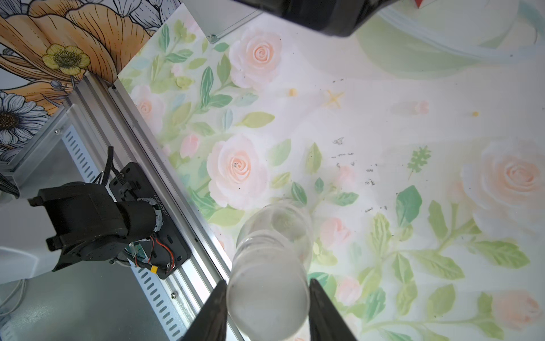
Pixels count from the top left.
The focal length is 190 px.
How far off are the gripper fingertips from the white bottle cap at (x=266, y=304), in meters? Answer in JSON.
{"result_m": 0.010}

